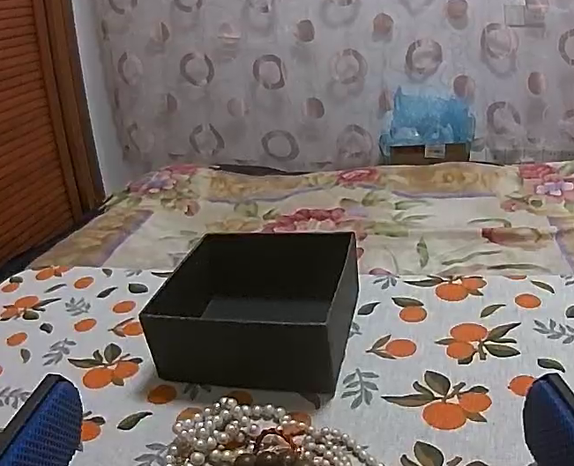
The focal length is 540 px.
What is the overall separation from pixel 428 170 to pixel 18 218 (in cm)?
111.4

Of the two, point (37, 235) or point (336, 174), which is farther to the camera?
point (336, 174)

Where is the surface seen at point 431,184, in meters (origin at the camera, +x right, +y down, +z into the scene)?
(0.390, -0.131, 1.430)

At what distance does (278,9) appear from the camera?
2088 mm

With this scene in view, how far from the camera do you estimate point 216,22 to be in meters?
2.16

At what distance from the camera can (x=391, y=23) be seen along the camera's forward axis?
80.03 inches

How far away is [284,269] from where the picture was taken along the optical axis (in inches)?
17.53

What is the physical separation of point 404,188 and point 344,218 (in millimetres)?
222

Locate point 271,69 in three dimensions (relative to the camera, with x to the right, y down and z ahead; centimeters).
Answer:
(-6.8, -68.2, 219.6)

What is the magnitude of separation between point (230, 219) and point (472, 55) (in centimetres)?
127.1

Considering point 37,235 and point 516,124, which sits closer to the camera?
point 37,235

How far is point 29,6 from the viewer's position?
124.8 centimetres

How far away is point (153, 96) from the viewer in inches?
92.36

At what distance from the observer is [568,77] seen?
6.233 feet

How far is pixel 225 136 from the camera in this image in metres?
2.35

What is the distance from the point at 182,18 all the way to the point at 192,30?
71mm

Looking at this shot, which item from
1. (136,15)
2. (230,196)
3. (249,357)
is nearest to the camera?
(249,357)

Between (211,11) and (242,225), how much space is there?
1.22 meters

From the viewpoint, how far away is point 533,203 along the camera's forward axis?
4.177 feet

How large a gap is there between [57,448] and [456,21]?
86.46 inches

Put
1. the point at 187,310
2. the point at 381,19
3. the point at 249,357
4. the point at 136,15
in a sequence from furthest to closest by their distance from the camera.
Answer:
the point at 136,15 → the point at 381,19 → the point at 187,310 → the point at 249,357

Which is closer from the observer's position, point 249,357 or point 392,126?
point 249,357

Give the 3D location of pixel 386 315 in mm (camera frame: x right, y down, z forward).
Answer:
(77, 64, 415)
